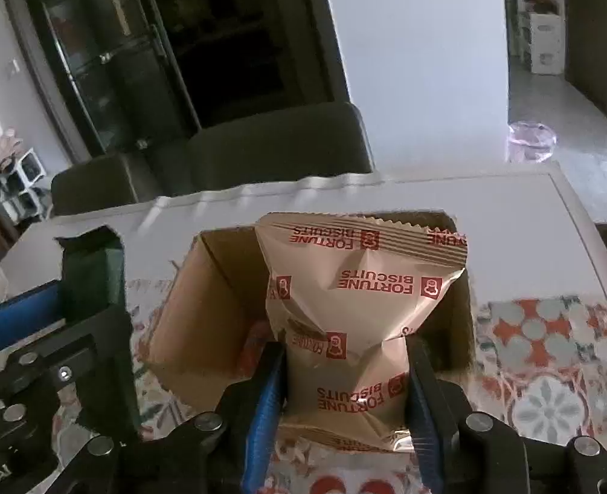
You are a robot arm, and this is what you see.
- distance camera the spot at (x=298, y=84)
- Roughly 1.491 metres from the viewpoint.
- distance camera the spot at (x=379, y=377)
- Roughly 0.092 metres from the viewpoint.
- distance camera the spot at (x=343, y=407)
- Roughly 0.093 metres from the viewpoint.
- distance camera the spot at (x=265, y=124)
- Roughly 0.681 metres from the viewpoint.
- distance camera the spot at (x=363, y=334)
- Roughly 0.092 metres from the viewpoint.
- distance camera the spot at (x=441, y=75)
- Roughly 1.147 metres from the viewpoint.
